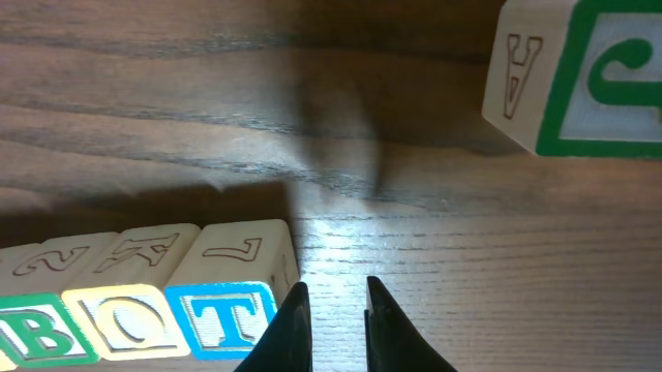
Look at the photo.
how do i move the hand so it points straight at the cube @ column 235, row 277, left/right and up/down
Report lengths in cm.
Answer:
Left by 2.4 centimeters, then up by 1.2 centimeters
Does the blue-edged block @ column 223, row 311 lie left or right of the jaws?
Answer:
Left
